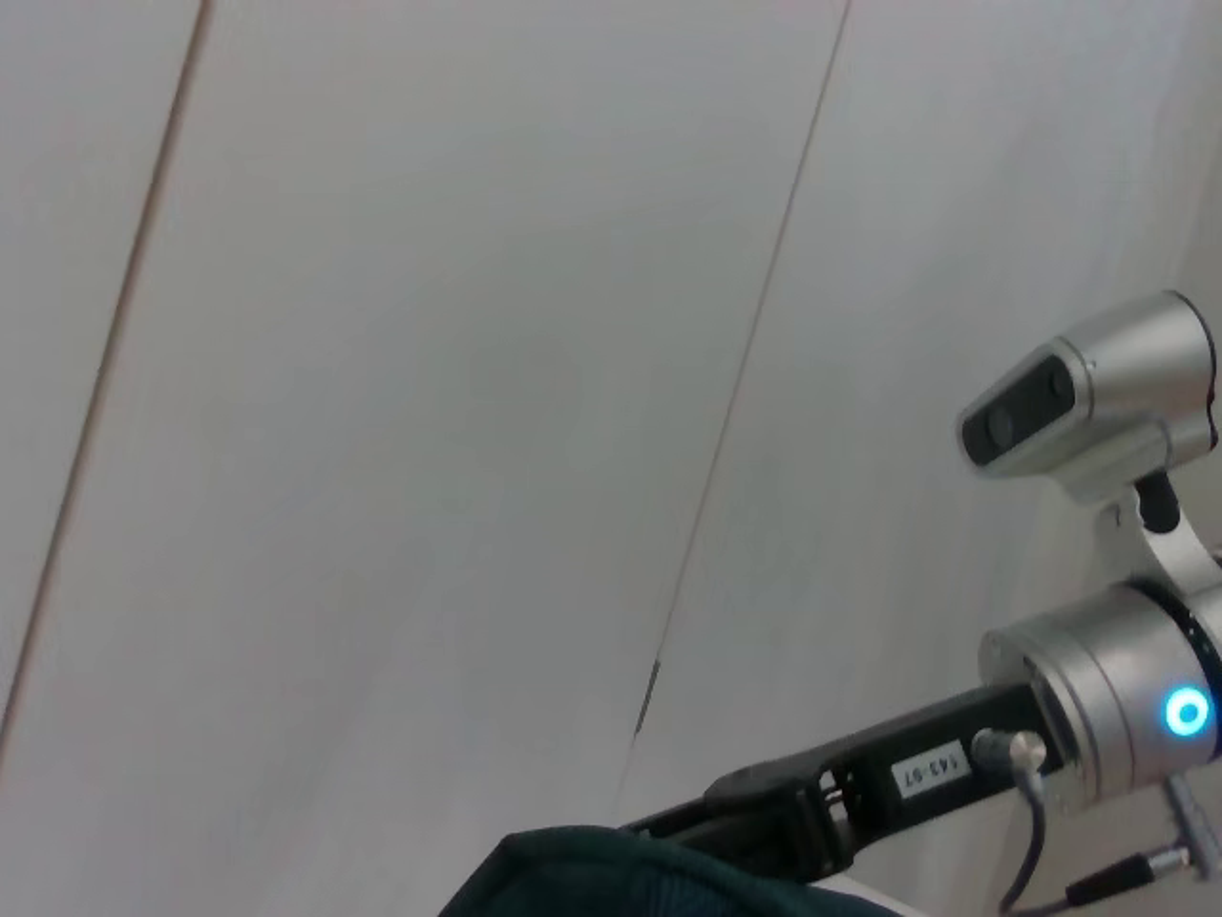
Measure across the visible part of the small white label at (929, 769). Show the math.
Real size ≈ 2.8 cm
Opposite edges: (895, 783), (965, 756)
Size in the image = sqrt((965 - 895)^2 + (783 - 756)^2) = 75 px
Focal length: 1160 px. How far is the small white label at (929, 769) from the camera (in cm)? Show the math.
Depth = focal length * real size / size in the image = 1160 * 2.8 / 75 = 43.3 cm
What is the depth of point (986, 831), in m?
1.410
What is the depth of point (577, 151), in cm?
48.1
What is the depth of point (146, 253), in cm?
33.7
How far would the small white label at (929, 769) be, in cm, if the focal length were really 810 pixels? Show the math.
Depth = focal length * real size / size in the image = 810 * 2.8 / 75 = 30.2 cm
